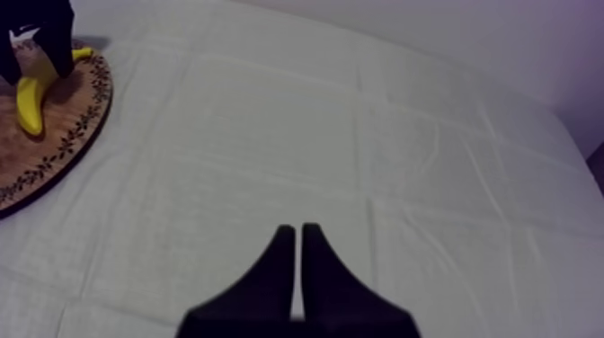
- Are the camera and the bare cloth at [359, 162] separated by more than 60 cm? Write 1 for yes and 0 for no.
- 0
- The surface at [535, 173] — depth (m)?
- Around 0.475 m.
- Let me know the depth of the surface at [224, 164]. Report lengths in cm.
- Looks like 33.6 cm.
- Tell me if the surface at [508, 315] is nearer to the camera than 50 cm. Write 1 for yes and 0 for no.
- 1
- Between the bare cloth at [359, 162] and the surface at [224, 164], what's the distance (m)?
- Best guess: 0.148 m.
